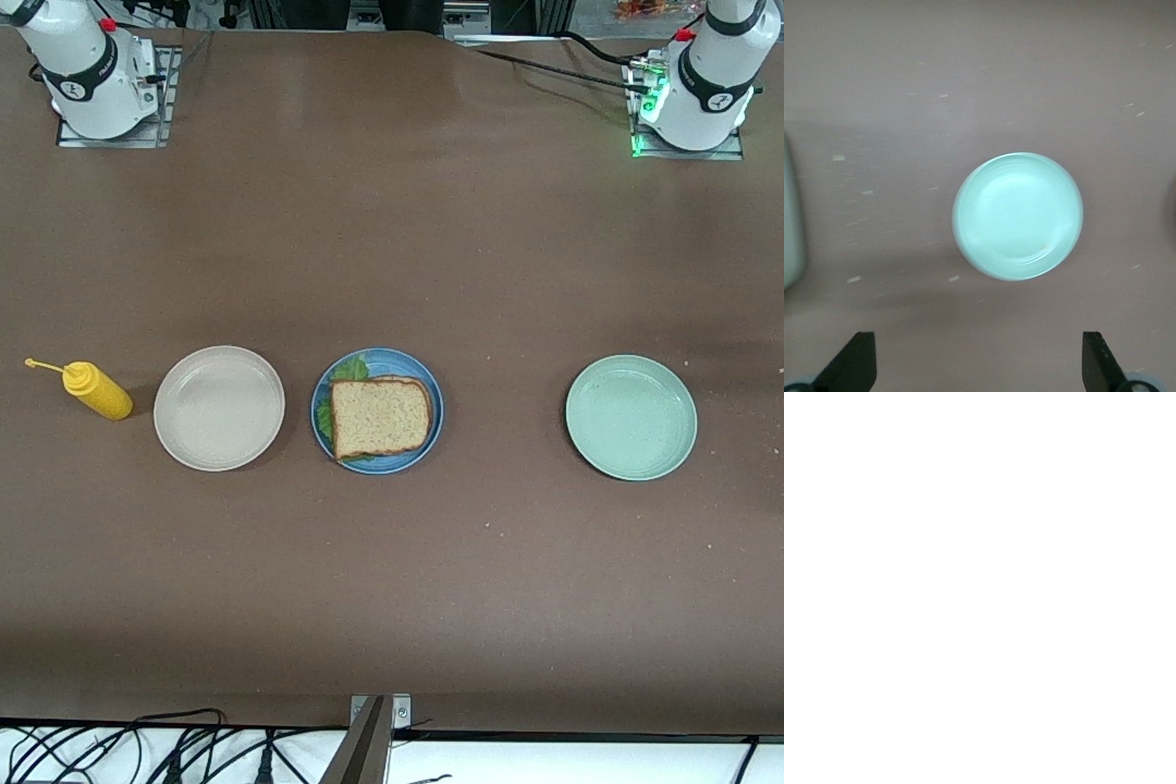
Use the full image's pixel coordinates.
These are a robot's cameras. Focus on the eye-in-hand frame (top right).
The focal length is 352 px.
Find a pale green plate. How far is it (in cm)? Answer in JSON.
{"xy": [1018, 215], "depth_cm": 56.2}
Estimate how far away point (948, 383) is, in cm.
57.4
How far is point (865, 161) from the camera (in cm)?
52.3
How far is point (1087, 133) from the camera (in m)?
0.574
